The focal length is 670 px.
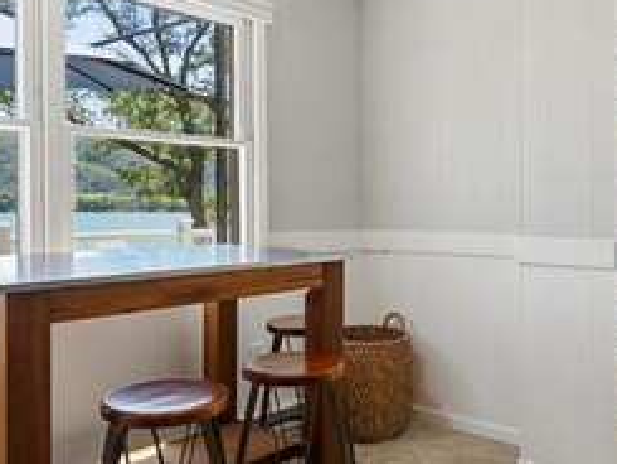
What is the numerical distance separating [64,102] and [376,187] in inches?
71.2

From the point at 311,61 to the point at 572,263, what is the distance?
5.86 feet

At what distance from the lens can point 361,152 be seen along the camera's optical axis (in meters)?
3.93

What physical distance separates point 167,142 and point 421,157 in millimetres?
1390

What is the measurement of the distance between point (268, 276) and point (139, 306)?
1.55 ft

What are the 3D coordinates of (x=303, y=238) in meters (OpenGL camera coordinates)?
(-0.01, -0.03, -3.61)

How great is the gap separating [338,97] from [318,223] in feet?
2.43

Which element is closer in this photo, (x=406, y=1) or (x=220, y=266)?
(x=220, y=266)

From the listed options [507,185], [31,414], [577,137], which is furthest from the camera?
[507,185]

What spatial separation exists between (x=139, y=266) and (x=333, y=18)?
229cm

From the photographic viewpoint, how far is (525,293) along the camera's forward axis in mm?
2885

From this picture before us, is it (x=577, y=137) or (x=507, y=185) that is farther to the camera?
(x=507, y=185)

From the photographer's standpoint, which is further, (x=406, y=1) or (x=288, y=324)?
(x=406, y=1)

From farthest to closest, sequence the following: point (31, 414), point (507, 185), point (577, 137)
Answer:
point (507, 185) → point (577, 137) → point (31, 414)

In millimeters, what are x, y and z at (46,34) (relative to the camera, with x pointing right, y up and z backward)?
(-988, 766, -2662)

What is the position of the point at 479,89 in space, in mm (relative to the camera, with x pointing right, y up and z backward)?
(905, 743, -3372)

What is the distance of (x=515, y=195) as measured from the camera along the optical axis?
3.27 meters

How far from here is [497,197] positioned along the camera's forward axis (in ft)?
11.0

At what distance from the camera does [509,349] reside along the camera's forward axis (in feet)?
10.9

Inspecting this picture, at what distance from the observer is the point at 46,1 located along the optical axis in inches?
104

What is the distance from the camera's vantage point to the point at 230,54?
3355 mm

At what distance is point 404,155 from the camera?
12.3 ft

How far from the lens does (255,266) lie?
2.12 metres
